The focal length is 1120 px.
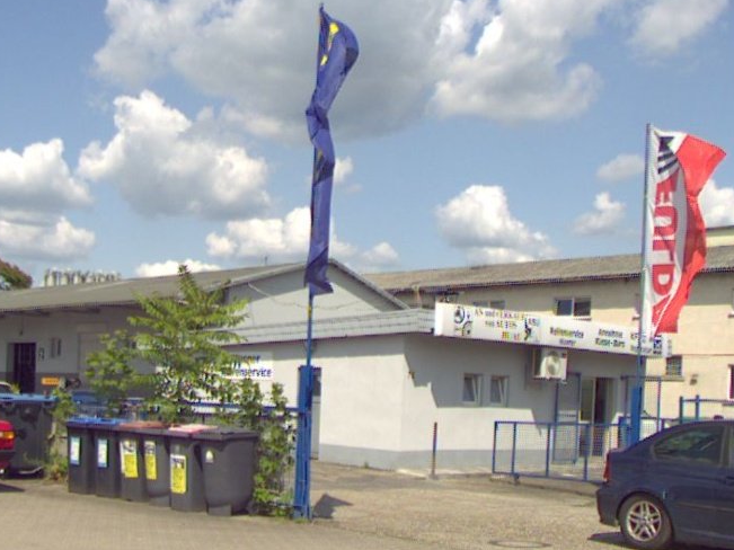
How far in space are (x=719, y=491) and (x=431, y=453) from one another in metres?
12.1

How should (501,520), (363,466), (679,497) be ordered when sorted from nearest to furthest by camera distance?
(679,497) → (501,520) → (363,466)

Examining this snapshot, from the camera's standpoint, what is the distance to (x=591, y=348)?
91.6ft

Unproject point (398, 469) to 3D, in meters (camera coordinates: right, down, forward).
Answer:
(0.61, 3.76, 22.52)

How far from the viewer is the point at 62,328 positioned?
5343 centimetres

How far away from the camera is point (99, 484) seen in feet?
50.3

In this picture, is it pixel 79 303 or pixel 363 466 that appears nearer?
pixel 363 466

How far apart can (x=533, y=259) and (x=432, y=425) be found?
38191mm

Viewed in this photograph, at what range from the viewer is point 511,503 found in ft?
58.2

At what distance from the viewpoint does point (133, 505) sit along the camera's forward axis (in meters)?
13.9

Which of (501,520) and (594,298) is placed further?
(594,298)

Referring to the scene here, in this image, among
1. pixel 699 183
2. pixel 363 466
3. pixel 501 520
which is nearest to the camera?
pixel 501 520

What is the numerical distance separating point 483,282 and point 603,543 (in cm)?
4420

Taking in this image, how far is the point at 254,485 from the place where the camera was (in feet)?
45.5

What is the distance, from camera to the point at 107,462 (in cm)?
1514

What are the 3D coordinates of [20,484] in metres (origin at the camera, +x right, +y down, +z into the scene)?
(-5.12, 2.96, 15.93)

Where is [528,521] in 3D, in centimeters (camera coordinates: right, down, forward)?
(207, 307, 1466)

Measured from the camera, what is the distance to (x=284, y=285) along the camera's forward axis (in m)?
47.3

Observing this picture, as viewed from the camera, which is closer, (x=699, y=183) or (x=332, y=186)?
(x=332, y=186)

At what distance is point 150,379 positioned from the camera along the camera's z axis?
49.1 ft

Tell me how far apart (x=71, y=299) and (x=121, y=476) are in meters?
34.8

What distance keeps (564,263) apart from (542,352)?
106 feet

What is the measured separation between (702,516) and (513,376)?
14.0 meters
